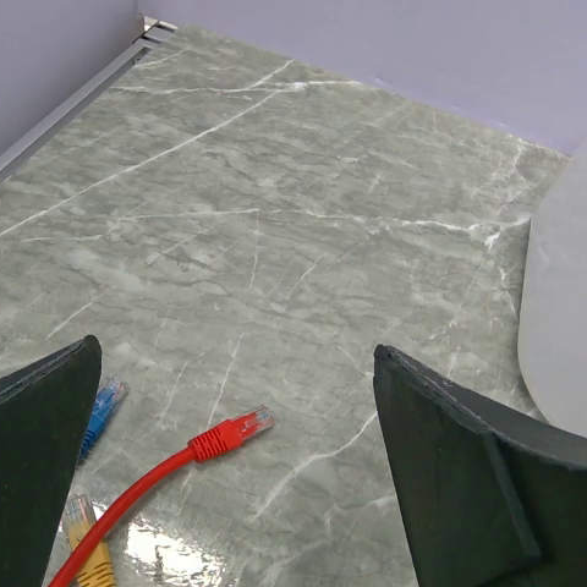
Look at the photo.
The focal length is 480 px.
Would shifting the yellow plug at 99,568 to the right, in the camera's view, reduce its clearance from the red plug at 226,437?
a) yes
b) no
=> a) yes
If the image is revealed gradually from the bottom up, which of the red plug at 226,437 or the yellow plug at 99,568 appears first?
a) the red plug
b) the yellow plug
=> b) the yellow plug
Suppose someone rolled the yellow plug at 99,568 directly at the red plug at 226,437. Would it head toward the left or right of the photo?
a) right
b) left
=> a) right
